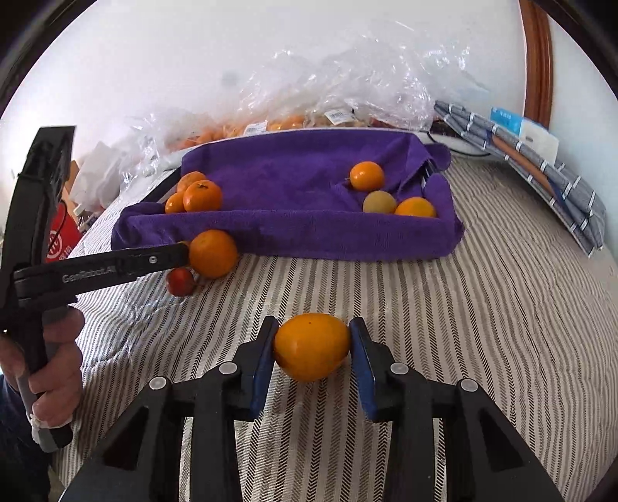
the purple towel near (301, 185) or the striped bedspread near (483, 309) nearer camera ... the striped bedspread
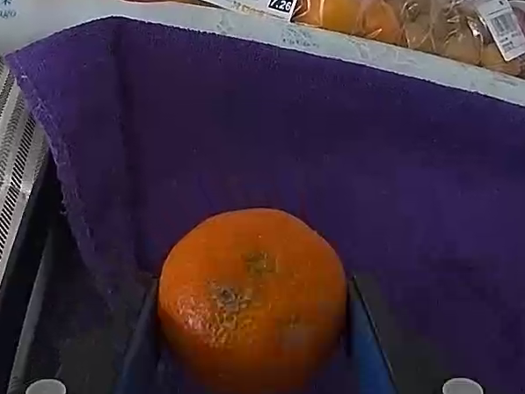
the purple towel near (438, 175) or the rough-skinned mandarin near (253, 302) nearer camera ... the rough-skinned mandarin
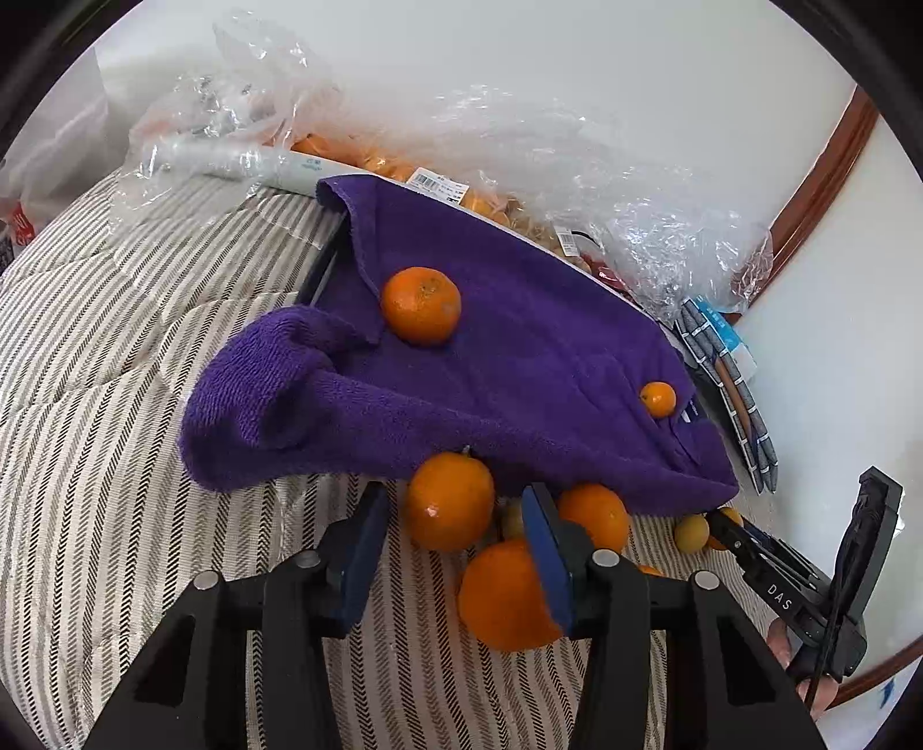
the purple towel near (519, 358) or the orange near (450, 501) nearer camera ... the orange
